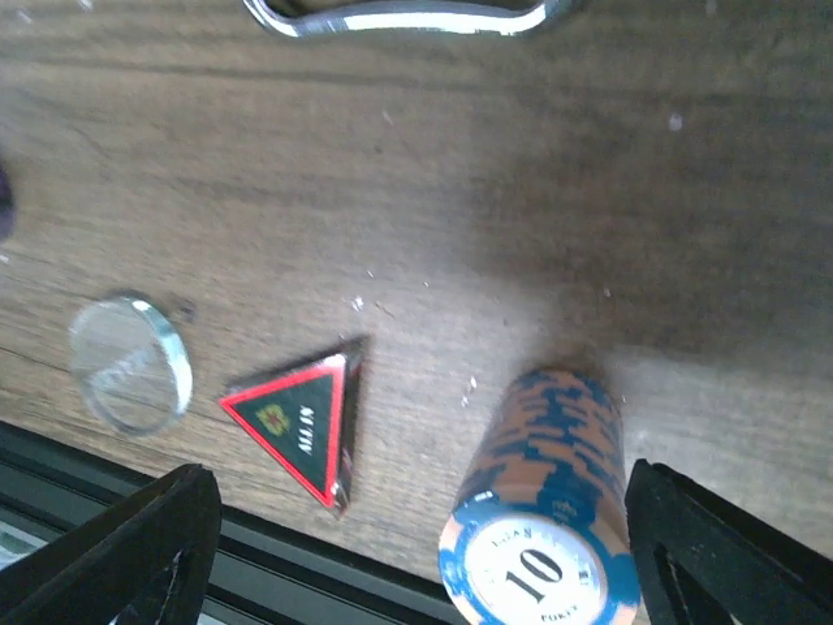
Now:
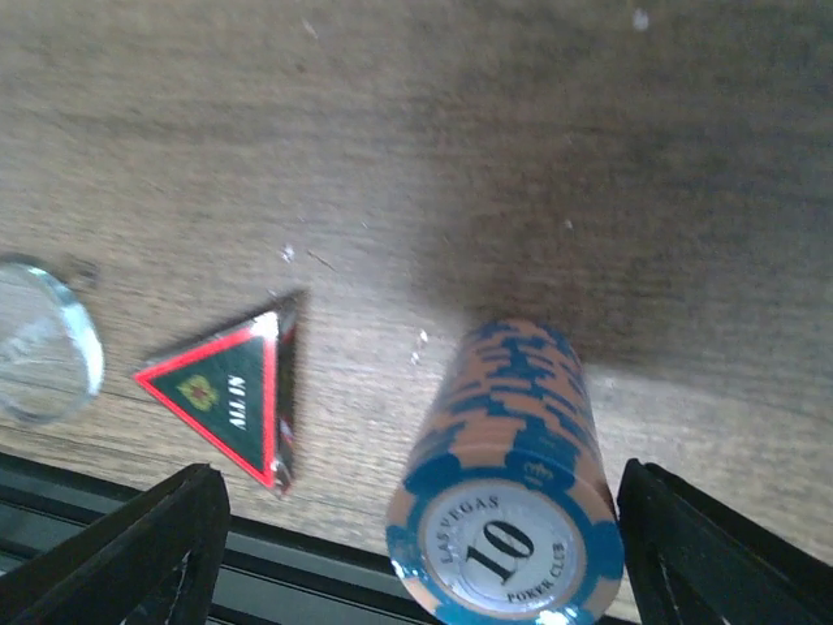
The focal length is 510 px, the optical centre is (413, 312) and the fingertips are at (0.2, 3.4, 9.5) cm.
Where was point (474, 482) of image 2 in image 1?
[511, 516]
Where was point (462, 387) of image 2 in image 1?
[504, 432]
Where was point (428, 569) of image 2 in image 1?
[473, 589]
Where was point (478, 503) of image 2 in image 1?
[515, 533]
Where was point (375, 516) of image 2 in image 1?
[421, 541]
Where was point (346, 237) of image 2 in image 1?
[409, 293]
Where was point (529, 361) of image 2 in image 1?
[564, 411]
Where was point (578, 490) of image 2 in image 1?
[599, 526]
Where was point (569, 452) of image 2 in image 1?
[592, 493]
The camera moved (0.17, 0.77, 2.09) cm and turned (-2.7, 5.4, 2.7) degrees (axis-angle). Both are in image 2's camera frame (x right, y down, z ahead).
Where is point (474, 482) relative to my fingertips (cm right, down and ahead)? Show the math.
Match in image 1: (511, 516)
Lens distortion: small
Corrected for the turn = (511, 516) rotated by (2.7, -5.4, -2.7) degrees = (469, 482)
Disparity in x = 469 − 474 = -5 px, too small to triangulate
Depth ≈ 8.2 cm
Right of the camera = (x − centre x) × depth / focal length = (474 − 413) × 8.2 / 510 = 1.0 cm
Down from the camera = (y − centre y) × depth / focal length = (482 − 312) × 8.2 / 510 = 2.7 cm
Offset = (right, down, depth) − fingertips = (1.0, 2.7, 8.2) − (0.2, 3.4, 9.5) = (0.8, -0.7, -1.3) cm
Would closing now pinch that exact spot? maybe
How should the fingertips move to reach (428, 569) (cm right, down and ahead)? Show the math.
Match in image 1: (473, 589)
Lens distortion: small
Corrected for the turn = (473, 589) rotated by (2.7, -5.4, -2.7) degrees = (436, 555)
Disparity in y = 555 − 569 = -14 px
Pixels from centre = 555 − 312 = 243 px
Depth = (focal length × move down − pixels from centre × move ahead) / disparity = (510 × 0.77 − 243 × 2.09) / (-14) = (392.7 − 507.87) / (-14) = -115.17 / (-14) = 8.2 cm
Right of the camera = (x − centre x) × depth / focal length = (428 − 413) × 8.2 / 510 = 0.2 cm
Down from the camera = (y − centre y) × depth / focal length = (569 − 312) × 8.2 / 510 = 4.1 cm
Offset = (right, down, depth) − fingertips = (0.2, 4.1, 8.2) − (0.2, 3.4, 9.5) = (0.0, 0.7, -1.3) cm
Would closing now pinch that exact spot? yes
